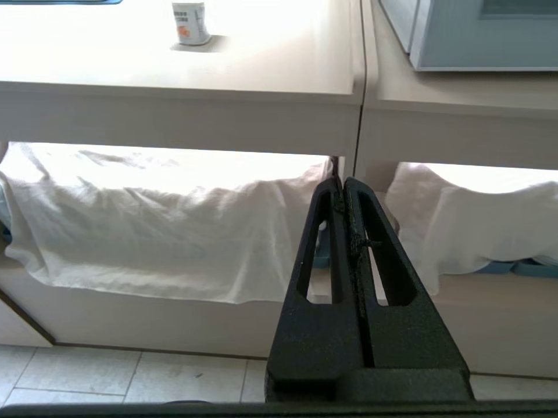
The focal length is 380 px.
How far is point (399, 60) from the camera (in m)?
0.54
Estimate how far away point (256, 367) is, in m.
1.13
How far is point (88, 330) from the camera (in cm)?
106.2
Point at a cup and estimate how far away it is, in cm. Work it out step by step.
Position in the image: (189, 21)
Opposite edges: (176, 26), (204, 21)
Span in the image = √((204 − 176)² + (26 − 21)²) = 28 px
True span ≈ 4.1 cm
Distance from the camera = focal length × true span ÷ span in the image = 380 × 4.1 ÷ 28 = 55.6 cm
